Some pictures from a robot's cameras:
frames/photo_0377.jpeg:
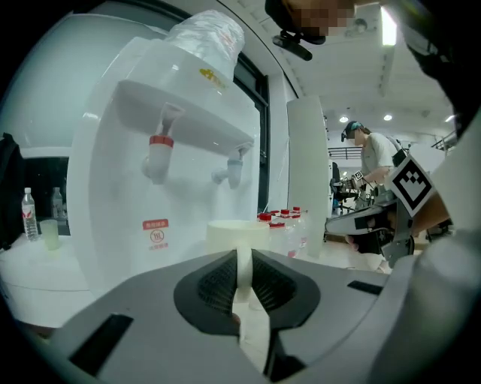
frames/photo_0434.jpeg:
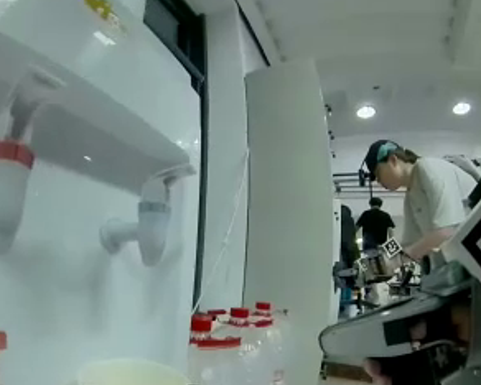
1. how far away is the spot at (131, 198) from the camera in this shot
about 206 millimeters
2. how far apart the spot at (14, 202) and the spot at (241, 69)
about 1820 millimeters
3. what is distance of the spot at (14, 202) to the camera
about 71 millimeters
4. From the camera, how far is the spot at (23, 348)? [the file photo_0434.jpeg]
about 85 millimeters
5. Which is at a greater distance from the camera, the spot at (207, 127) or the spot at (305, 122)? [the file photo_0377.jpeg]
the spot at (305, 122)
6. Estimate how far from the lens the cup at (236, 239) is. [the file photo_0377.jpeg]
about 103 millimeters
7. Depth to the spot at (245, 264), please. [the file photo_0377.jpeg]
about 97 millimeters
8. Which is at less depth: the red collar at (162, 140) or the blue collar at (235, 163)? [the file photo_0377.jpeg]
the red collar
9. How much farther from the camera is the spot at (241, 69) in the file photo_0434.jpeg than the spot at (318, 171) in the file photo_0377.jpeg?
681 millimeters
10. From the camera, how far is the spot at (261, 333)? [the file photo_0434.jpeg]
about 737 millimeters
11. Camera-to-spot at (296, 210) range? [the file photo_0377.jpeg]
about 1024 millimeters
